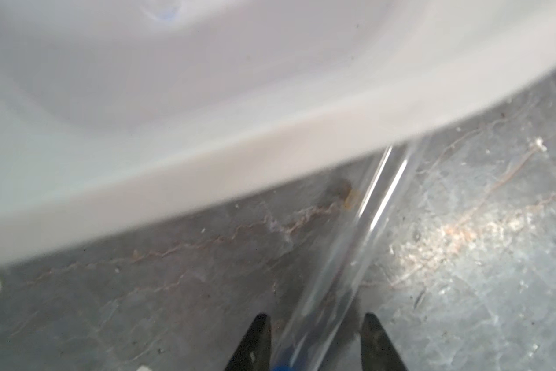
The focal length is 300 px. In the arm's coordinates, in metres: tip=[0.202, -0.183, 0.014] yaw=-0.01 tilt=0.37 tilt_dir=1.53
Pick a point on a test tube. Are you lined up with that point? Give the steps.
Test tube: pixel (349, 248)
Spot straight below the gripper: (312, 321)
Gap right in the image ~ 0.012 m
Gap up in the image ~ 0.025 m
Image right, in the arm's axes = (cos(yaw), sin(yaw)) = (cos(-0.01), sin(-0.01)) = (1.000, -0.010)
Image up, in the arm's axes = (-sin(yaw), cos(yaw)) = (0.010, 1.000)
Move = gap right * image right + gap up * image up = 0.012 * (1.000, -0.010) + 0.025 * (0.010, 1.000) = (0.012, 0.025) m
Goal = tip + move = (0.202, -0.183) + (0.012, 0.025) = (0.214, -0.158) m
Length of the move = sqrt(0.012**2 + 0.025**2) = 0.028 m
Lined up (within 0.02 m)? 0.028 >= 0.02, so no
